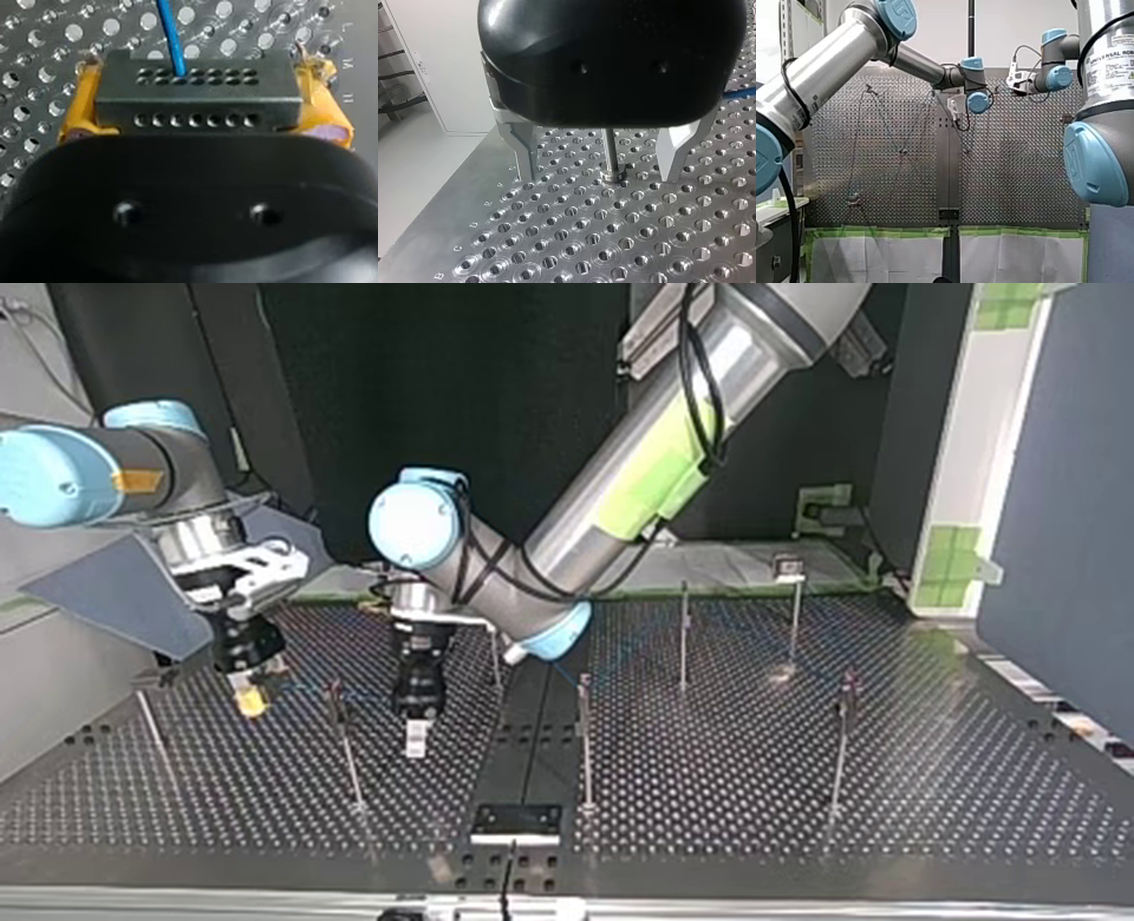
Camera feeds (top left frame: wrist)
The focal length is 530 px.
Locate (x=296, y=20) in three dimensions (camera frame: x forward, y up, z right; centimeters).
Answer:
(28.0, 6.4, 5.7)

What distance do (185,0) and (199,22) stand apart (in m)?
0.01

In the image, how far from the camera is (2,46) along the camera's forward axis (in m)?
0.28

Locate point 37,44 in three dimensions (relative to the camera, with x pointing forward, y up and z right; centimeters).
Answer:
(28.2, 5.2, -8.1)

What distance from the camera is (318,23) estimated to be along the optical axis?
28.2 cm

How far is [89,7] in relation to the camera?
0.900ft

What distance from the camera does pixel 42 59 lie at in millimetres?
285

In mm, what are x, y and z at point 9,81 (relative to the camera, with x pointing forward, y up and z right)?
(290, 33, -99)

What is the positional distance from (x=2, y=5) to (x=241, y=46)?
12.7cm

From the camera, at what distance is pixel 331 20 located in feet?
0.92

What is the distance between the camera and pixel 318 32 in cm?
28.4

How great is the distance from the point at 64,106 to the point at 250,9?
0.12 meters

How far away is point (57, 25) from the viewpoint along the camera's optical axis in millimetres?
278

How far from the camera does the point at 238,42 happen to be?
0.28 m

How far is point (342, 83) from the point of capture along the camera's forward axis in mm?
296
